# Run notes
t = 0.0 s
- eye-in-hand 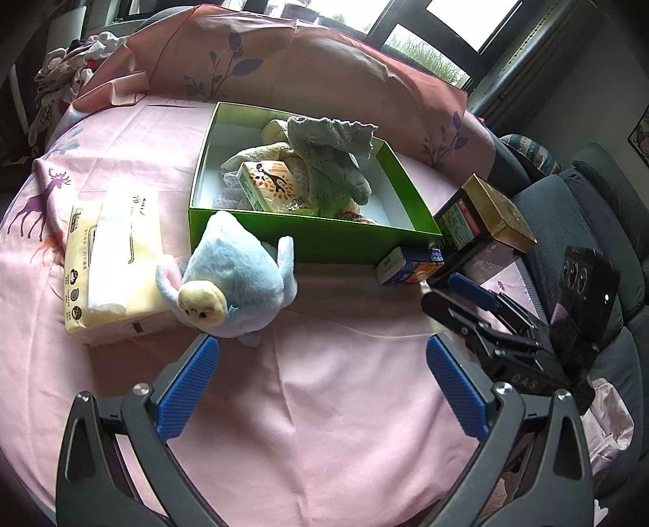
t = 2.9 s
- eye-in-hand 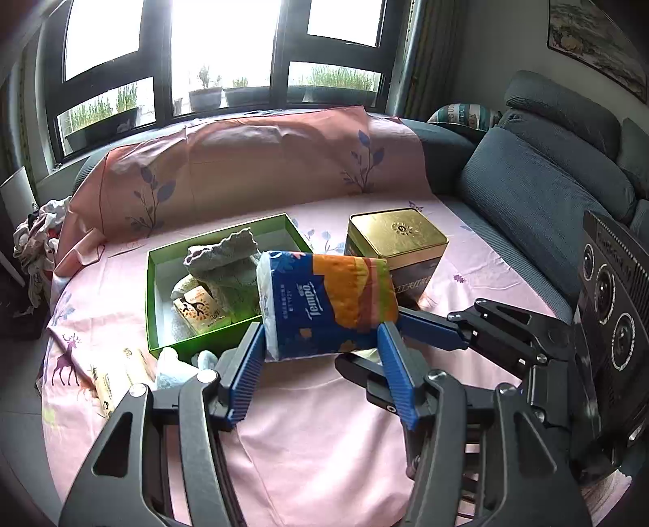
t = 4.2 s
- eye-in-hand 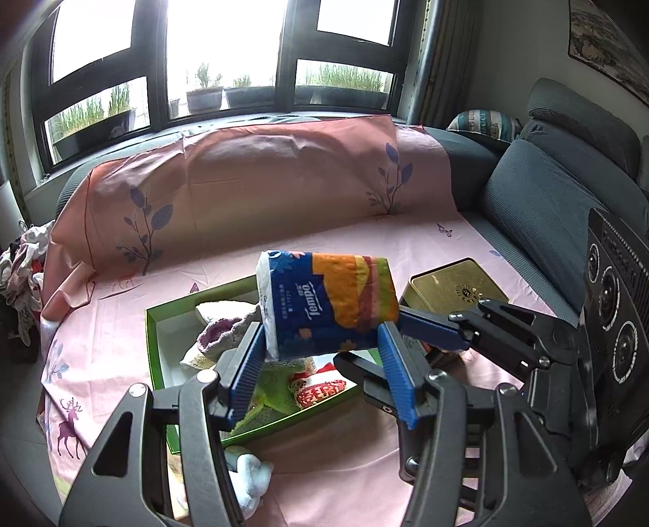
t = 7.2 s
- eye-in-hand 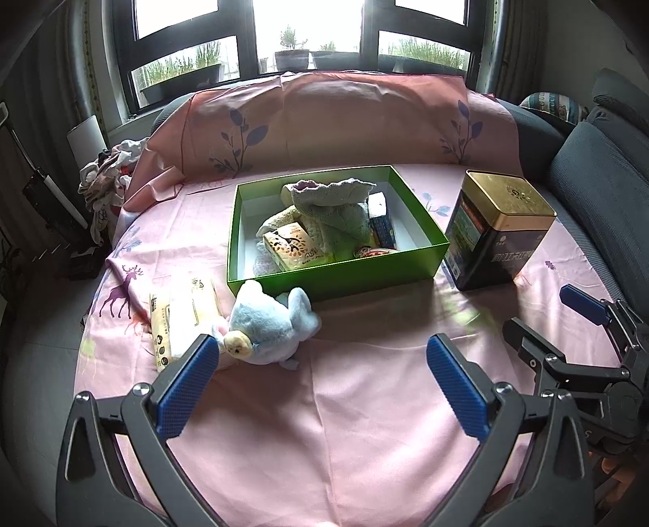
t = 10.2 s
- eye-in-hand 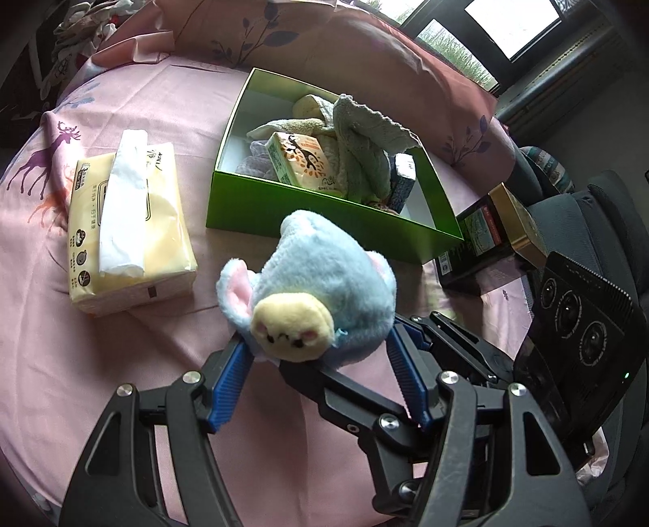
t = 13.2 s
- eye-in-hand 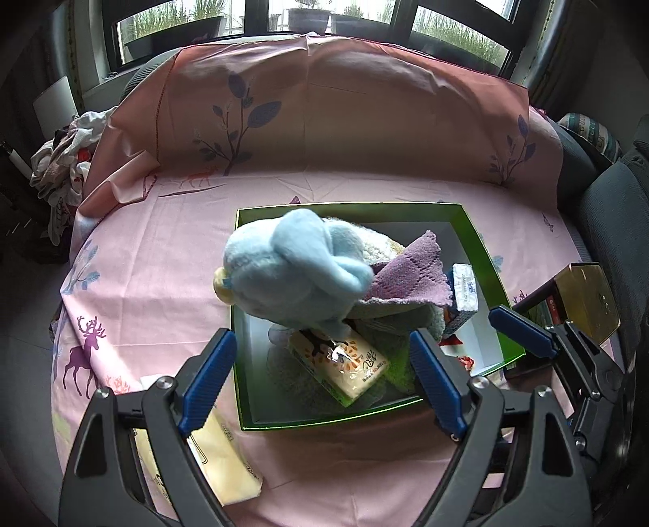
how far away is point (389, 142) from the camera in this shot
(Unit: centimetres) about 40.1 centimeters
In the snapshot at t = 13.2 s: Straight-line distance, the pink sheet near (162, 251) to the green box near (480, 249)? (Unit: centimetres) about 38.8 centimeters
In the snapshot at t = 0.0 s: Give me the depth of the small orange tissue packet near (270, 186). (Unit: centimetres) about 21.6 centimeters
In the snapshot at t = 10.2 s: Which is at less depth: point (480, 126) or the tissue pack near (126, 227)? the tissue pack near (126, 227)
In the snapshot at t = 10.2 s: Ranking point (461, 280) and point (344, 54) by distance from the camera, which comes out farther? point (344, 54)
